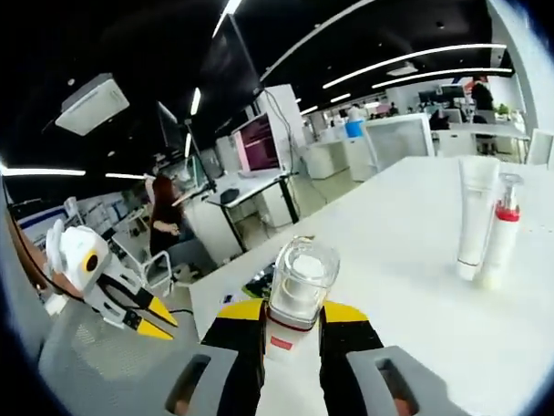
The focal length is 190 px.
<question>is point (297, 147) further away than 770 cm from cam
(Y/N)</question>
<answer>N</answer>
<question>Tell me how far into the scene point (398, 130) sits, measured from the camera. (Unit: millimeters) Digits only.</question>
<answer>878</answer>
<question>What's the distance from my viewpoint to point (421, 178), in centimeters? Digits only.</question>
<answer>55.2</answer>
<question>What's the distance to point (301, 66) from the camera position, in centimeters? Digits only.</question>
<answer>345.0</answer>
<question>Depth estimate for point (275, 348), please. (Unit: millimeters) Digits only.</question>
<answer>116</answer>
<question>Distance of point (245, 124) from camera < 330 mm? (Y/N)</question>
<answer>N</answer>
